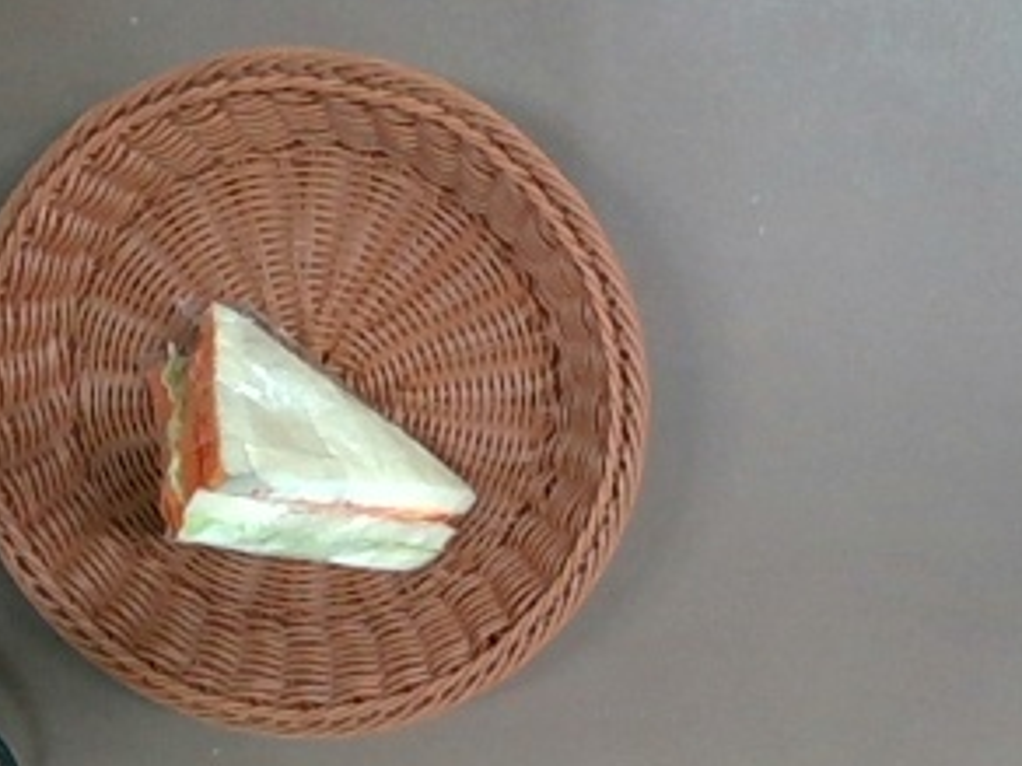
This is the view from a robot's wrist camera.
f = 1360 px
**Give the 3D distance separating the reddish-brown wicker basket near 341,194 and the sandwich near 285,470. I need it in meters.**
0.140 meters

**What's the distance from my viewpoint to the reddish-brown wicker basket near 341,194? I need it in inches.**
23.2 inches

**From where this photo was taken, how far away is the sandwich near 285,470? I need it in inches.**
20.4 inches

